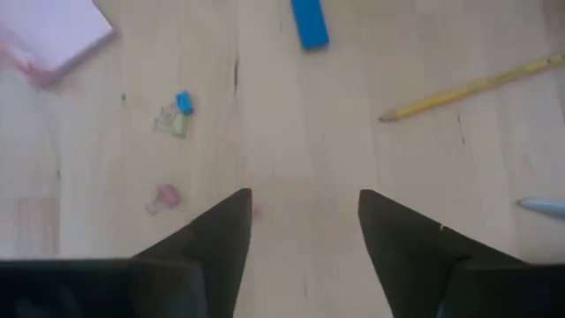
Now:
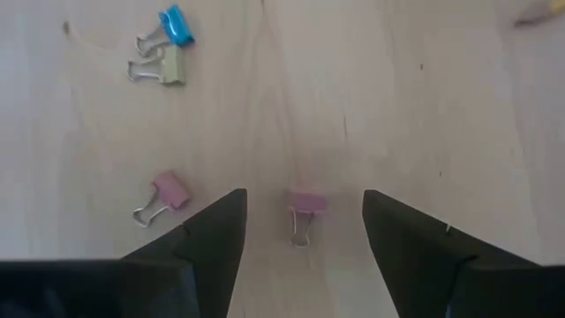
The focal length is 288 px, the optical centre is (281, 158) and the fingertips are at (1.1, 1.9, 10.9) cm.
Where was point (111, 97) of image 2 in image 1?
[142, 138]
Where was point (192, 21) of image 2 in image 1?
[195, 100]
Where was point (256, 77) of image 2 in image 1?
[226, 135]
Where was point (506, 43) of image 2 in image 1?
[372, 131]
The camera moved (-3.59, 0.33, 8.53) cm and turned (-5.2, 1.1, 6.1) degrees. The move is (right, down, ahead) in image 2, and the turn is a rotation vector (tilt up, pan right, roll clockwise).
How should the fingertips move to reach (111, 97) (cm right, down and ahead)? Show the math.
Match in image 1: (142, 138)
Lens distortion: small
With the camera's turn undone = (142, 138) rotated by (5.2, -1.1, -6.1) degrees = (131, 127)
Disparity in y = 127 - 97 = 30 px
Pixels from centre = 127 - 158 = -31 px
Depth = (focal length × move down - pixels from centre × move ahead) / disparity = (288 × 0.33 - (-31) × 8.53) / 30 = (95.04 - (-264.43)) / 30 = 359.47 / 30 = 12.0 cm
Right of the camera = (x - centre x) × depth / focal length = (111 - 281) × 12.0 / 288 = -7.1 cm
Down from the camera = (y - centre y) × depth / focal length = (97 - 158) × 12.0 / 288 = -2.5 cm
From the fingertips = (right, down, depth) - fingertips = (-7.1, -2.5, 12.0) - (1.1, 1.9, 10.9) = (-8.2, -4.4, 1.1) cm
Between the fingers? no
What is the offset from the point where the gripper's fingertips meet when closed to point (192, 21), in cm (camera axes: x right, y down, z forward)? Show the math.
Match in image 1: (195, 100)
Lens distortion: small
With the camera's turn undone = (195, 100) rotated by (5.2, -1.1, -6.1) degrees = (180, 82)
Disparity in y = 82 - 21 = 61 px
Pixels from centre = 82 - 158 = -76 px
Depth = (focal length × move down - pixels from centre × move ahead) / disparity = (288 × 0.33 - (-76) × 8.53) / 61 = (95.04 - (-648.28)) / 61 = 743.32 / 61 = 12.2 cm
Right of the camera = (x - centre x) × depth / focal length = (192 - 281) × 12.2 / 288 = -3.8 cm
Down from the camera = (y - centre y) × depth / focal length = (21 - 158) × 12.2 / 288 = -5.8 cm
From the fingertips = (right, down, depth) - fingertips = (-3.8, -5.8, 12.2) - (1.1, 1.9, 10.9) = (-4.9, -7.7, 1.3) cm
Between the fingers? no
